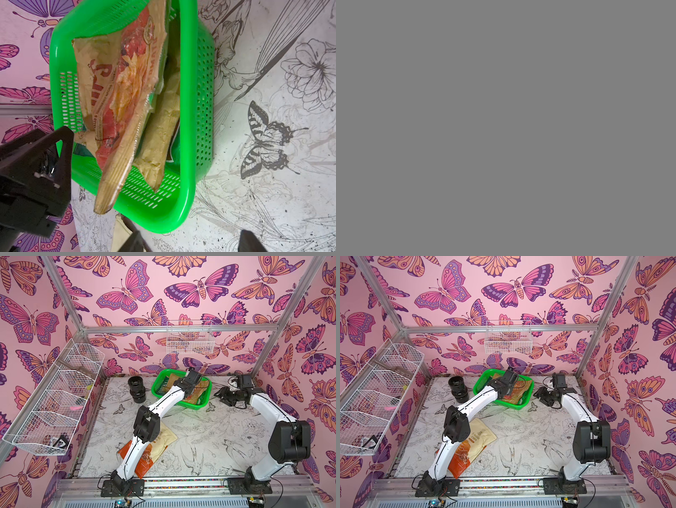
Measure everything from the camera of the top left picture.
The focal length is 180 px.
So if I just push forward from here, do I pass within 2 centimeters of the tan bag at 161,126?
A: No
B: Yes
A
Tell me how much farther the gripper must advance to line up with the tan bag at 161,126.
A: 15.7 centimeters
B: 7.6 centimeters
A
